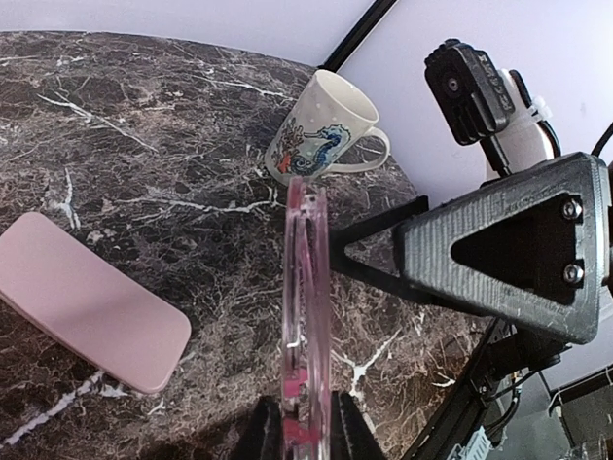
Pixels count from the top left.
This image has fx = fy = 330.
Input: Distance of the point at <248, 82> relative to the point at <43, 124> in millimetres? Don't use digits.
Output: Three hundred fifty-nine millimetres
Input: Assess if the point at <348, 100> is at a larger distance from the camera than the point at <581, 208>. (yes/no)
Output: Yes
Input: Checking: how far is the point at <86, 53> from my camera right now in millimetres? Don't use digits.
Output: Three hundred fifty-three millimetres
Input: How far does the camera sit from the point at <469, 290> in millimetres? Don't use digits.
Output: Eighty-five millimetres
